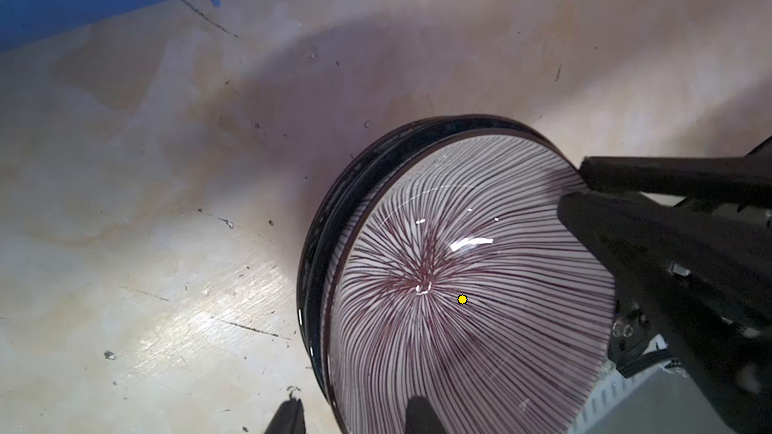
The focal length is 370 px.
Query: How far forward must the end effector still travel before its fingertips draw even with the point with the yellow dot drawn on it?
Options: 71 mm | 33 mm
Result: 71 mm
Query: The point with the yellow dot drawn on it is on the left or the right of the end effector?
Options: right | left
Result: right
